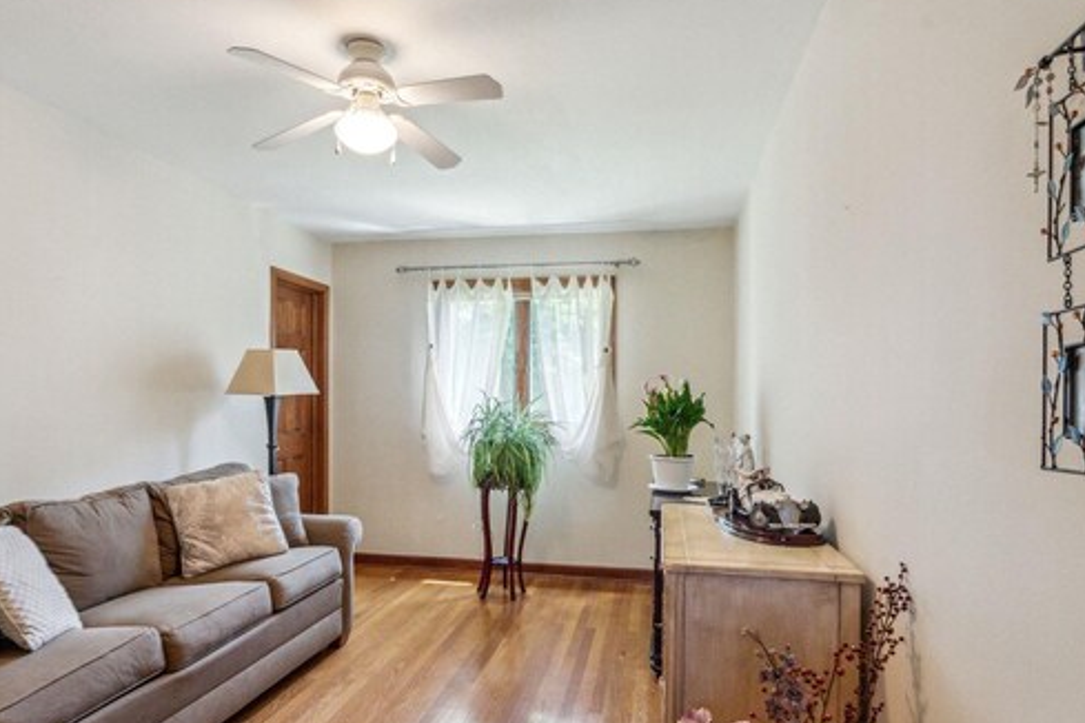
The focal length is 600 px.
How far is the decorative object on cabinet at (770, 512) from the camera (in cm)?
177.5
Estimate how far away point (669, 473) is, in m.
3.201
